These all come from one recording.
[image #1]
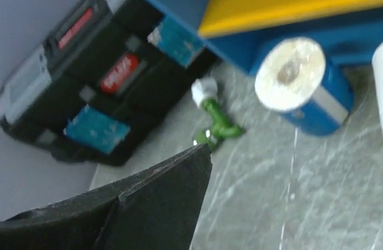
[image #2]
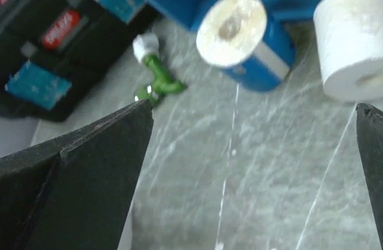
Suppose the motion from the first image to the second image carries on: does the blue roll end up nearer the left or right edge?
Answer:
left
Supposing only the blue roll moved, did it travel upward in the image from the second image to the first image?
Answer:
no
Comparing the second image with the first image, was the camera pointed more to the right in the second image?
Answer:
yes
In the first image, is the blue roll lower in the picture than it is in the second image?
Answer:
yes
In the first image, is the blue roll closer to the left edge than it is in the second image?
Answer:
no
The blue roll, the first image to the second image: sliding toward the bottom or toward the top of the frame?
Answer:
toward the top
